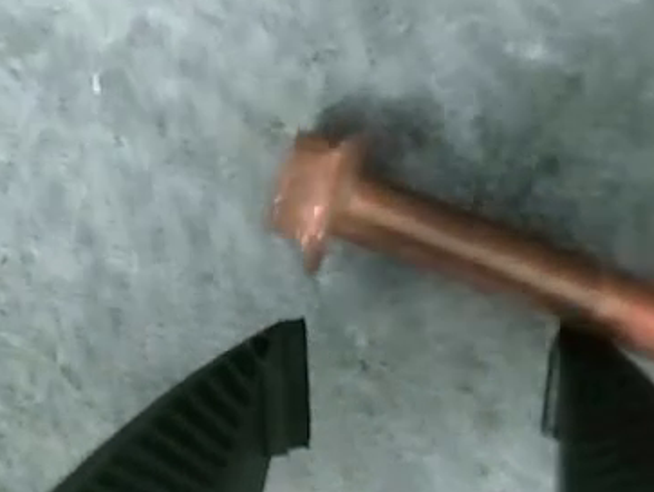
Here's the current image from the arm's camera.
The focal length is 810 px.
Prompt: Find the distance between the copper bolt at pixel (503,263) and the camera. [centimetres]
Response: around 11.2 cm

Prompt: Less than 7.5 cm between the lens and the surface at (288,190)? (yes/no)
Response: no

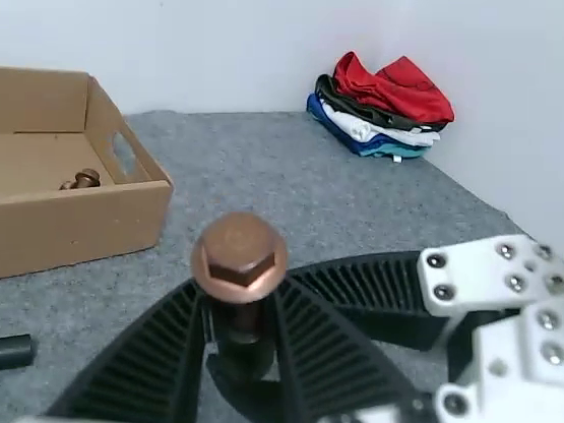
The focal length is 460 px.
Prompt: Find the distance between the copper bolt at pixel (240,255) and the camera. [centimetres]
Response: around 9.2 cm

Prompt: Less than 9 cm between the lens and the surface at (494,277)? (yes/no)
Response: no

